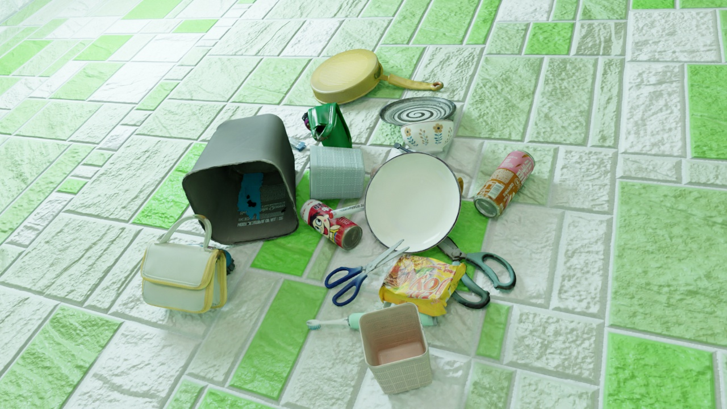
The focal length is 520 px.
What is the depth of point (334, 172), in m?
1.04
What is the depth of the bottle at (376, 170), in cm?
104.6
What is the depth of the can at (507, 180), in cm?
99.9
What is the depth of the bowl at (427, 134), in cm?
111.6
